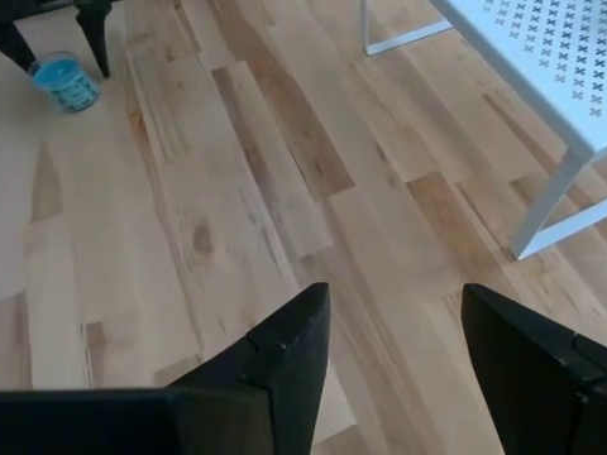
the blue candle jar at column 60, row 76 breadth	4.3 centimetres.
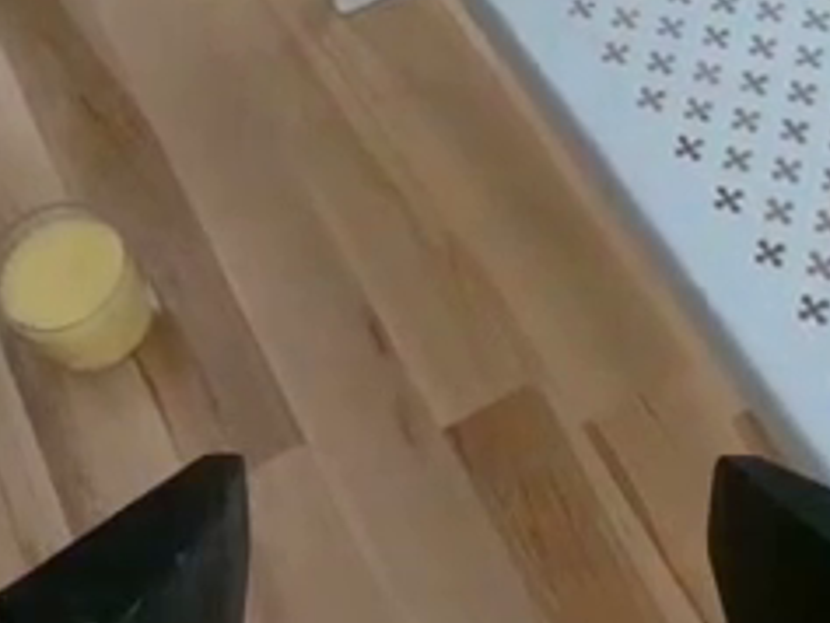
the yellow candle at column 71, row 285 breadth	5.7 centimetres.
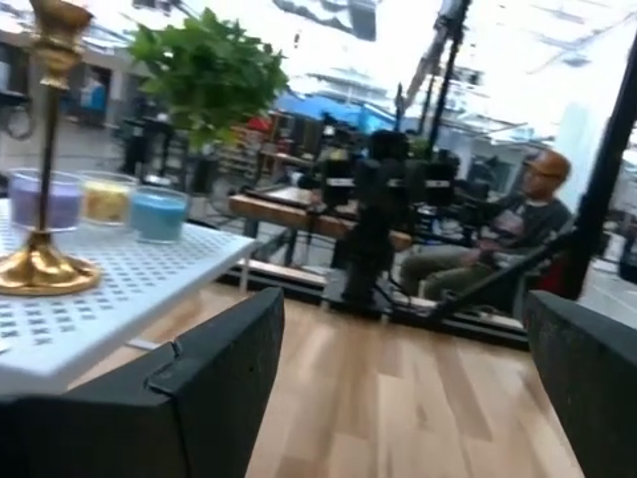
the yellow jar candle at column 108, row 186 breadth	4.1 centimetres.
